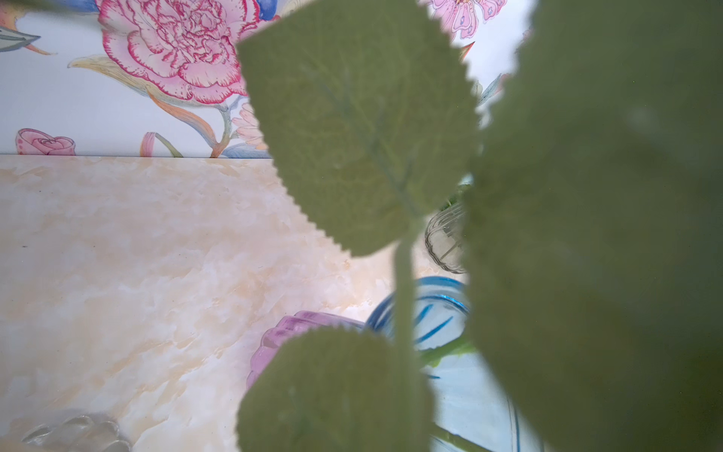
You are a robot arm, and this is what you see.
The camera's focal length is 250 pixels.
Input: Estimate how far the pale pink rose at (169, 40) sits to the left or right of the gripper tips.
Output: left 181 mm
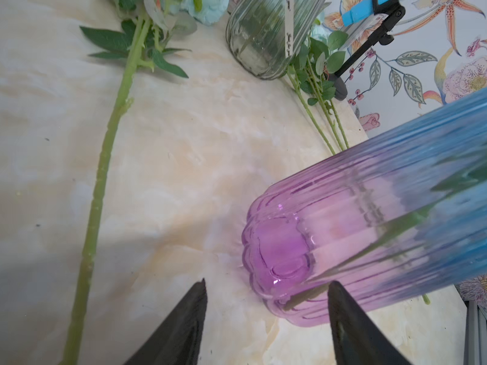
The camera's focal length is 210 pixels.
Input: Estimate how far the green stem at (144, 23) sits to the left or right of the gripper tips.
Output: left 104 mm
